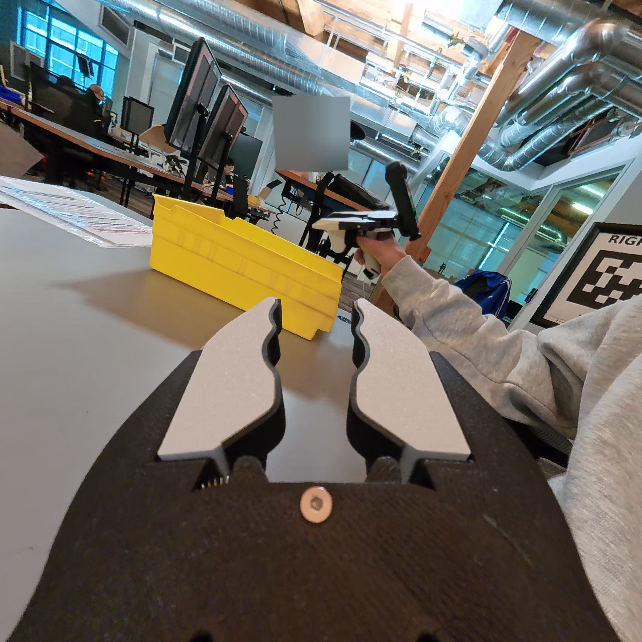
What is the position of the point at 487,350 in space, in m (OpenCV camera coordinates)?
(0.280, 0.050, 0.453)

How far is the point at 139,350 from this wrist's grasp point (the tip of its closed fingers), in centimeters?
18.9

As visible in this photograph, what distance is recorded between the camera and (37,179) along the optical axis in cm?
308.6

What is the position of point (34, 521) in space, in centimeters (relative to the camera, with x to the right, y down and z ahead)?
(-12.5, 8.7, 11.7)

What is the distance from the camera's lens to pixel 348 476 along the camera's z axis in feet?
0.70

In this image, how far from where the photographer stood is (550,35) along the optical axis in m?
1.86

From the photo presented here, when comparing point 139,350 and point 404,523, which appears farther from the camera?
point 139,350

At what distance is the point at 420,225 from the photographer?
263.5cm

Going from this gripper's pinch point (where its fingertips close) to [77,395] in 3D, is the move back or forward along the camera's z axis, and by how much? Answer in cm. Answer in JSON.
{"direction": "forward", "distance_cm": 3.4}

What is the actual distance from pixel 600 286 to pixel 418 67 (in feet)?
15.56

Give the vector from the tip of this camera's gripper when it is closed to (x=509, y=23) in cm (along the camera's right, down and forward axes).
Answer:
(132.5, -207.7, 174.7)

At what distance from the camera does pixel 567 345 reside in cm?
37.3

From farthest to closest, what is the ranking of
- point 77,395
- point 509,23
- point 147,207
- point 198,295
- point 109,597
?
point 147,207 > point 509,23 > point 198,295 > point 77,395 > point 109,597

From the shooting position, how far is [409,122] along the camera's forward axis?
440.8 cm

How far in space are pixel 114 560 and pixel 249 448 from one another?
0.03 metres

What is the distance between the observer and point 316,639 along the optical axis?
3.6 cm

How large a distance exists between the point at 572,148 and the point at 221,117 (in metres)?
4.00

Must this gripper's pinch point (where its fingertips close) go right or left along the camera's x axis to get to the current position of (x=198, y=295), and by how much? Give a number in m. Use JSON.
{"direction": "left", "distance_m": 0.177}

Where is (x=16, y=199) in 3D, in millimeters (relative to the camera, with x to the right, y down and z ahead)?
(-478, -190, 423)

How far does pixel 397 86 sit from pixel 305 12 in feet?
4.97

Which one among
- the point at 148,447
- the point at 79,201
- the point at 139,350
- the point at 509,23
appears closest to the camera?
the point at 148,447

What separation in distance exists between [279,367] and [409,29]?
4807 mm

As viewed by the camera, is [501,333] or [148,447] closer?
[148,447]

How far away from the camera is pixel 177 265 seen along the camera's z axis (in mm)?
392

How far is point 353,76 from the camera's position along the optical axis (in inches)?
152.39

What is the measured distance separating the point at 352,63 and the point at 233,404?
5303 mm

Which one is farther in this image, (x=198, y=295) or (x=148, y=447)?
(x=198, y=295)
